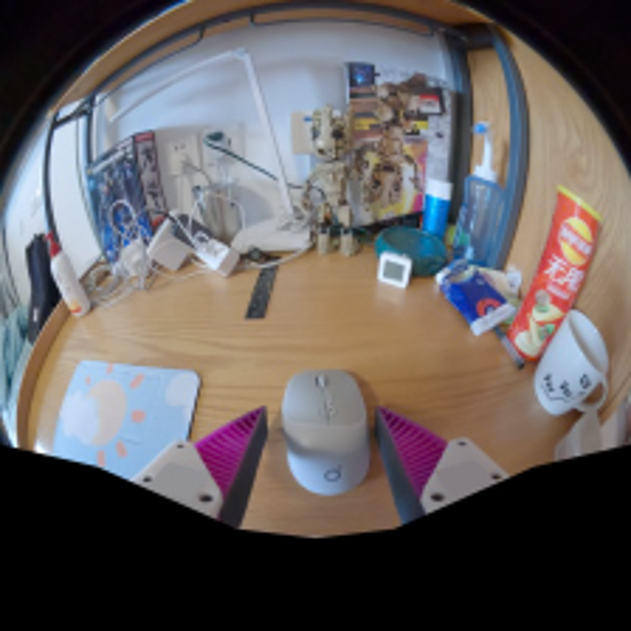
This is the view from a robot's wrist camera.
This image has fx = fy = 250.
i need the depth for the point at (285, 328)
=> roughly 28 centimetres
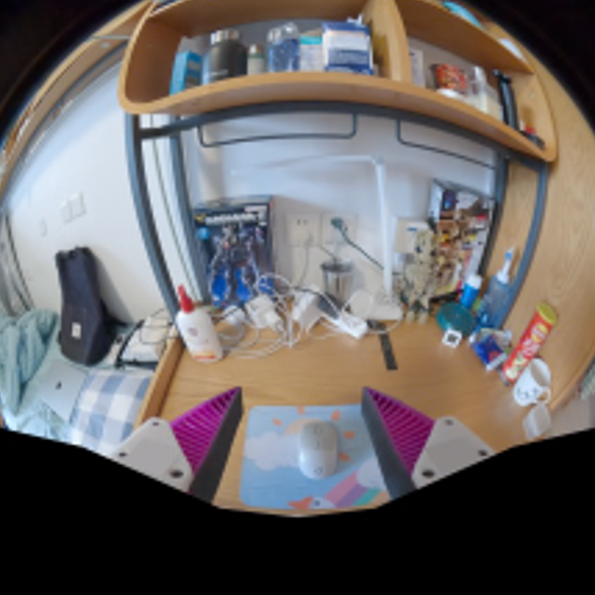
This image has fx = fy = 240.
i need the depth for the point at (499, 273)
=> roughly 48 centimetres
